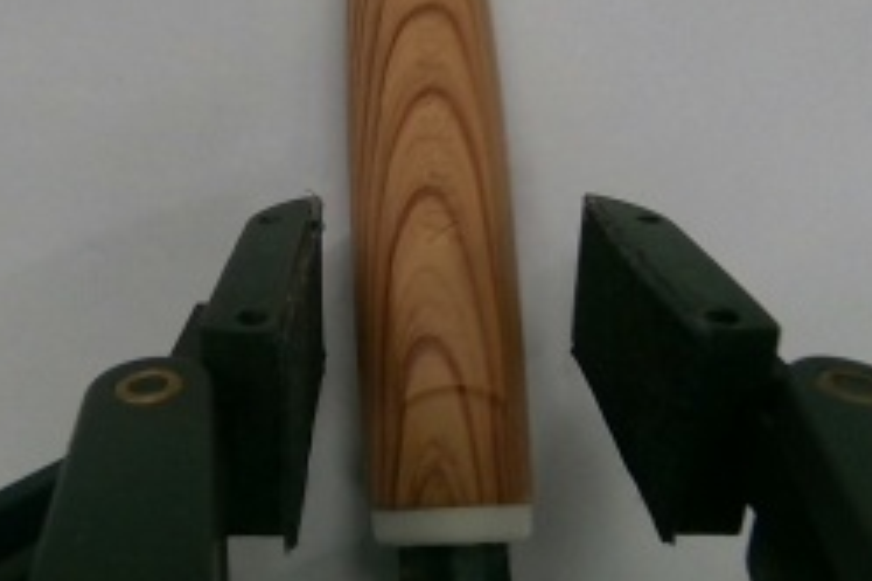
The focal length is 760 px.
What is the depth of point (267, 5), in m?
0.127
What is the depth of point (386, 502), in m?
0.080
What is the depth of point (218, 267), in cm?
11.4
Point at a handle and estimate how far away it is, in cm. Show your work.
Position in the image: (428, 183)
Opposite edges: (351, 174), (505, 165)
Span in pixels = sqrt((505 - 351)^2 + (174 - 165)^2) = 154 px
True span ≈ 1.8 cm
Depth = focal length * true span / span in pixels = 760 * 1.8 / 154 = 8.9 cm
